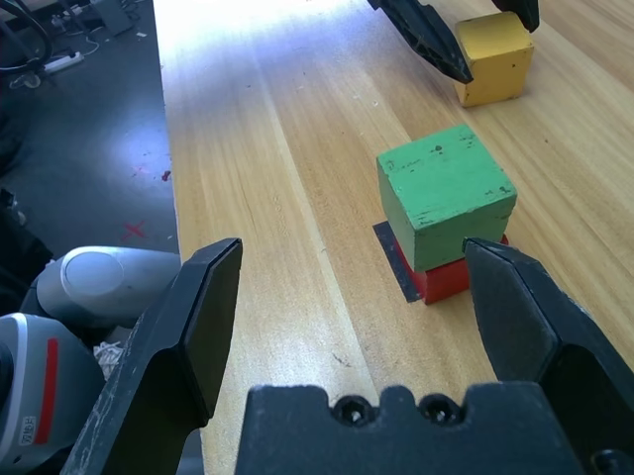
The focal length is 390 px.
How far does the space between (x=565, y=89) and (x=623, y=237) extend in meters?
0.121

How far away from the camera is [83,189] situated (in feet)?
5.180

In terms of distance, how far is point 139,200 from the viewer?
4.869ft

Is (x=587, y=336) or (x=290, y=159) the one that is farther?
(x=290, y=159)

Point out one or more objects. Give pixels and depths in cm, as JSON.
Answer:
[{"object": "green block", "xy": [444, 193], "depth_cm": 15.0}]

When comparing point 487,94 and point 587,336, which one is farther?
point 487,94

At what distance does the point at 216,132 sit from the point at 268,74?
7.8cm

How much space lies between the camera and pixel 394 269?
0.224 m

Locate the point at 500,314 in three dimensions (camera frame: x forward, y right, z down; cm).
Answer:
(10.0, 4.9, 2.0)

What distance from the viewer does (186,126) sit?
33.1 cm

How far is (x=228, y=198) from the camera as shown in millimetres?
278

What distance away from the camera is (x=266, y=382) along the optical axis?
0.203 meters

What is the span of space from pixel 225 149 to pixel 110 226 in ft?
4.342

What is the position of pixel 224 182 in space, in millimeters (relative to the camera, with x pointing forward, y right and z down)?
(287, -65, -40)

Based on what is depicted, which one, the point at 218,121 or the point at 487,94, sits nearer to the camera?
the point at 487,94

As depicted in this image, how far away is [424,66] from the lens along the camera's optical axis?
312 millimetres

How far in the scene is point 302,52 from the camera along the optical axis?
0.356 m
